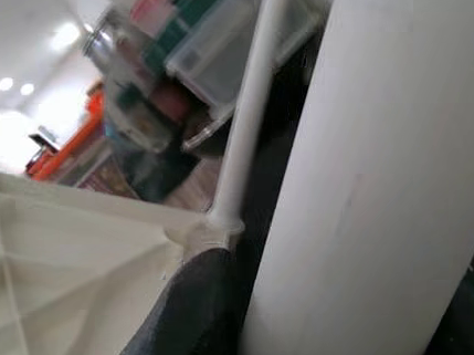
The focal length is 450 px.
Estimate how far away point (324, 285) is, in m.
0.063
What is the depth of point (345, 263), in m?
0.062
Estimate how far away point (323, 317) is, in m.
0.065
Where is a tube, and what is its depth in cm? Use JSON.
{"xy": [393, 215], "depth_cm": 5.9}
